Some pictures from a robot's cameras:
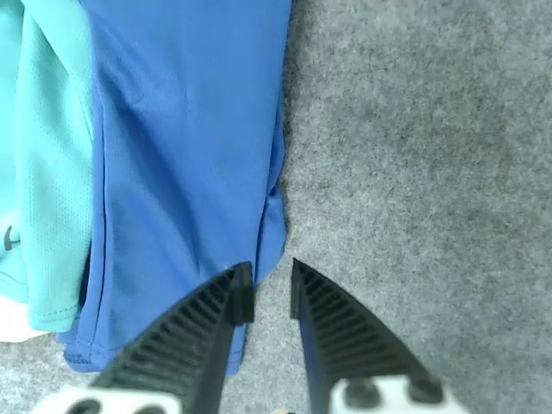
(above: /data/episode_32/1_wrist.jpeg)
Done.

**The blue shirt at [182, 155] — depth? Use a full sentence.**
From the lens, the blue shirt at [182, 155] is about 0.178 m away.

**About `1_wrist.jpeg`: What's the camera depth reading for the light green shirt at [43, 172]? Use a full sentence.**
The camera is separated from the light green shirt at [43, 172] by 0.160 m.

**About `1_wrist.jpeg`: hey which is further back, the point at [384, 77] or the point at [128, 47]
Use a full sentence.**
Comparing how far the point at [384, 77] and the point at [128, 47] are from the camera, the farther is the point at [384, 77].

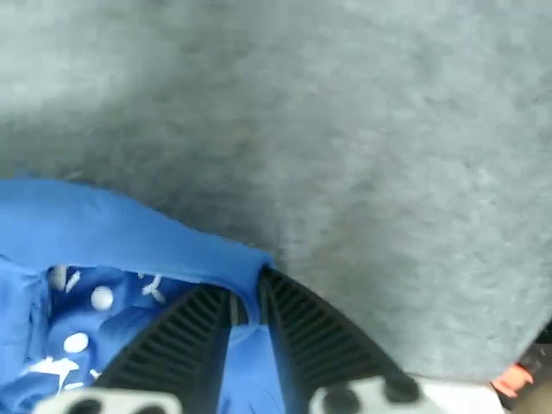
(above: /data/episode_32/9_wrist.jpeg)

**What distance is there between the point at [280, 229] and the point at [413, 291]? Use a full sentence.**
The segment joining the point at [280, 229] and the point at [413, 291] has a length of 0.079 m.

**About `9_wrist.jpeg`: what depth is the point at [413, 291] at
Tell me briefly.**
The depth at the point at [413, 291] is 0.209 m.

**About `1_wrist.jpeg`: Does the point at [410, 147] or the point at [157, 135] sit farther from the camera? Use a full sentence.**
When the point at [410, 147] and the point at [157, 135] are compared by camera distance, the farther is the point at [410, 147].

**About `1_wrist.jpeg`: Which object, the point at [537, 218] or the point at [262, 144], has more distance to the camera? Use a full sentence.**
Of the point at [537, 218] and the point at [262, 144], the one farther from the camera is the point at [537, 218].

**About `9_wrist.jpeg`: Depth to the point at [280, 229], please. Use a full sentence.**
Measured from the camera, the point at [280, 229] is 0.200 m away.

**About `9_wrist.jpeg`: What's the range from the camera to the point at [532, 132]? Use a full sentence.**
The range from the camera to the point at [532, 132] is 0.184 m.

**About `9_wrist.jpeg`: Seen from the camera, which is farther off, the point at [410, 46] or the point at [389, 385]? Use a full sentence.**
Of the point at [410, 46] and the point at [389, 385], the camera is farther from the point at [410, 46].

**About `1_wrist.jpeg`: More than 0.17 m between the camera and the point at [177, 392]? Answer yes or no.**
no

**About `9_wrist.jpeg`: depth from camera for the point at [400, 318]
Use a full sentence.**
Relative to the camera, the point at [400, 318] sits at a depth of 0.213 m.

